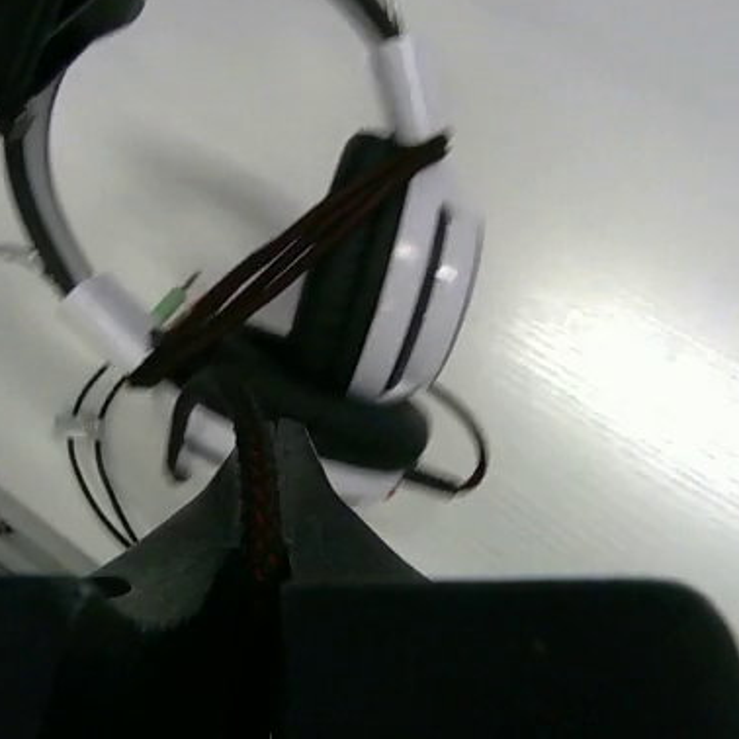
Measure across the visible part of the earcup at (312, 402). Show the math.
Real size ≈ 7.2 cm
Edges: (225, 358), (419, 456)
Size in pixels = √((419 − 225)² + (456 − 358)²) = 217 px
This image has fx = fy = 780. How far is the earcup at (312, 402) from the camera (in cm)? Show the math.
Distance = focal length × real size / size in pixels = 780 × 7.2 / 217 = 25.9 cm
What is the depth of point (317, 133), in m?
0.413
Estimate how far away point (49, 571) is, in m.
0.380
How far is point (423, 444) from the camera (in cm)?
26.1
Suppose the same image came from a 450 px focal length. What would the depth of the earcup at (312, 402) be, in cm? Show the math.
Distance = focal length × real size / size in pixels = 450 × 7.2 / 217 = 14.9 cm
